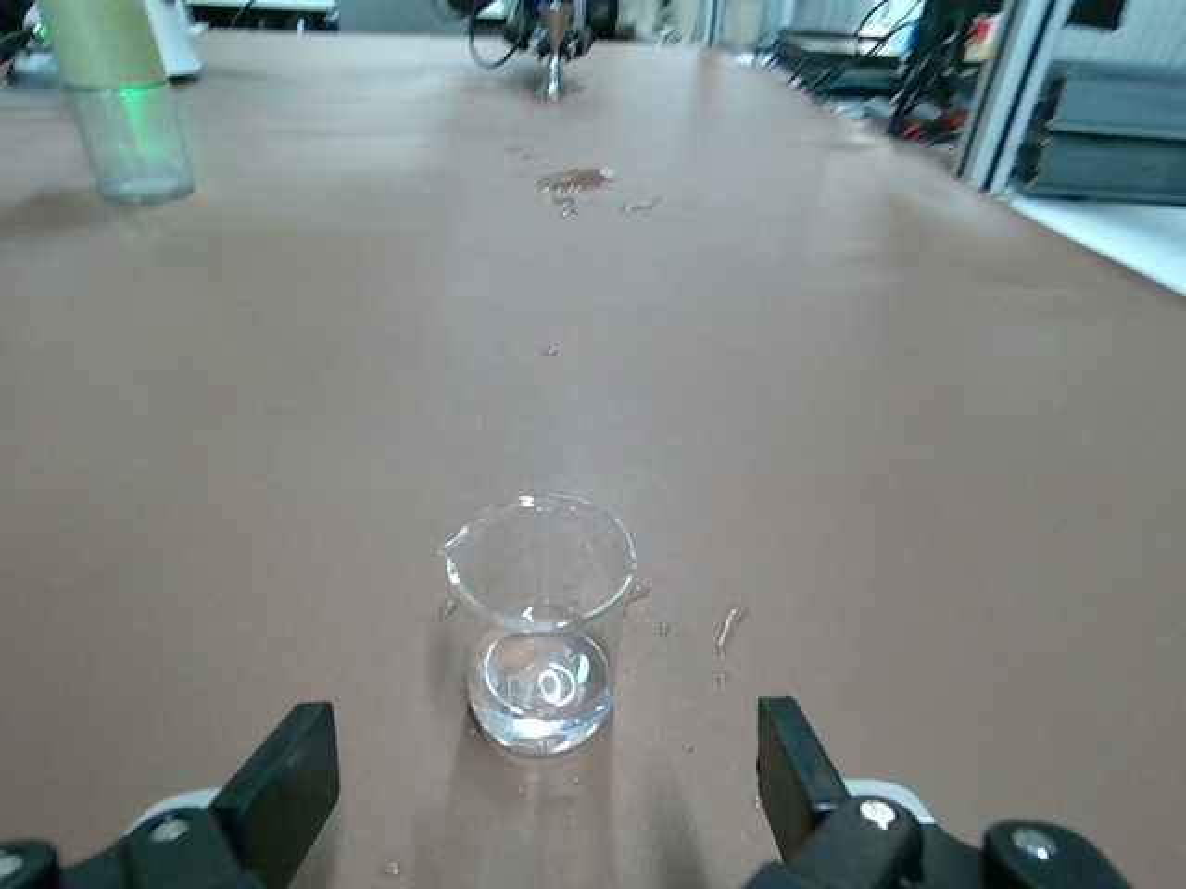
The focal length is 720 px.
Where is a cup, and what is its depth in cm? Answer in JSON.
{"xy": [542, 569], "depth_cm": 26.5}
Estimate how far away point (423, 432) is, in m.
0.334
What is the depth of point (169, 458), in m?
0.308
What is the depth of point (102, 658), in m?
0.224
